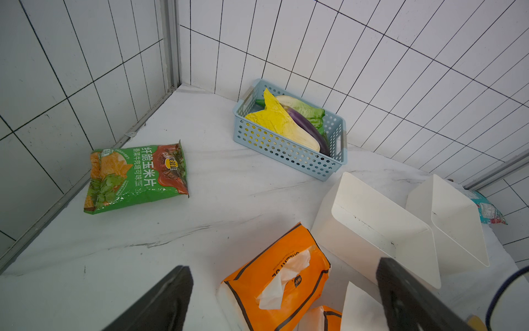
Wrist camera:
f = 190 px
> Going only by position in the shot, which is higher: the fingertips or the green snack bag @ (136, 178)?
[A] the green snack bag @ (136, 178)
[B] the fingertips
A
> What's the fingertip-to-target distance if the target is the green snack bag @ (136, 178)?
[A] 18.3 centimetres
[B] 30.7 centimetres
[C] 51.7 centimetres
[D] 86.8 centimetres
B
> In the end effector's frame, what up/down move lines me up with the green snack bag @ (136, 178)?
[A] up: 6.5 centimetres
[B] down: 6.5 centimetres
B
